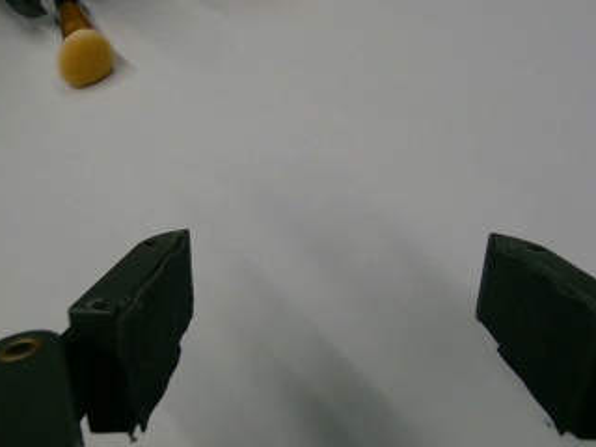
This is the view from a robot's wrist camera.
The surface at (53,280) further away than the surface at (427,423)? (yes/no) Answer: Yes.
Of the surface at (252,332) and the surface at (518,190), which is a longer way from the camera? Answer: The surface at (518,190).
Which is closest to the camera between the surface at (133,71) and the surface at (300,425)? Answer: The surface at (300,425).
